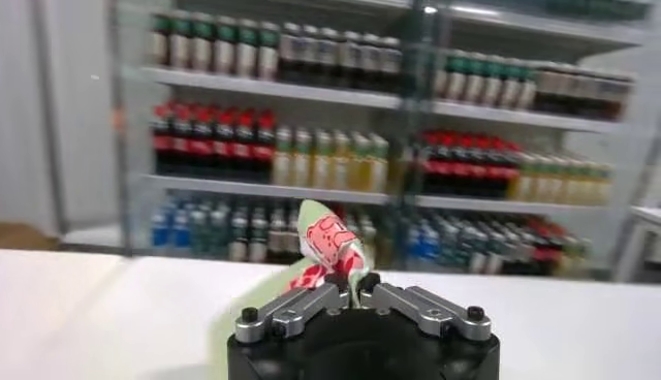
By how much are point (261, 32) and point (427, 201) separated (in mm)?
855

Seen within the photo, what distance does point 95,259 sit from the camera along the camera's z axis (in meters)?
0.517

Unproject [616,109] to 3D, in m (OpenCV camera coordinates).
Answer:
(1.181, -0.354, 1.397)

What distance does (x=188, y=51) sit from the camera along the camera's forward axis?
113.5cm

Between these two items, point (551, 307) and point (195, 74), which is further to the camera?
point (195, 74)

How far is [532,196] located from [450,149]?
16.49 inches

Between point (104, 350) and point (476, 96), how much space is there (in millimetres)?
1355

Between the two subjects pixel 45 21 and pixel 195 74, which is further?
pixel 45 21

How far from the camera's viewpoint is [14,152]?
5.588ft

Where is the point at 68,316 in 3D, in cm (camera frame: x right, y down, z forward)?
(-31.8, 14.6, 40.9)

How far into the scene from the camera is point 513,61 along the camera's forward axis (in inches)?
50.97

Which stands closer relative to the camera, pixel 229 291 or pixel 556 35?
pixel 229 291

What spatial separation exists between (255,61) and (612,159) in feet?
5.040

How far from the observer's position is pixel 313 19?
139.6 centimetres

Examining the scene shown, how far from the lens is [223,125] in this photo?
1.198 m

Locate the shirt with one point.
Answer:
(329, 248)

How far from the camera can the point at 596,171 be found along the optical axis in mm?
1414

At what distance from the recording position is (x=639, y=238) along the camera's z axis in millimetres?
1288
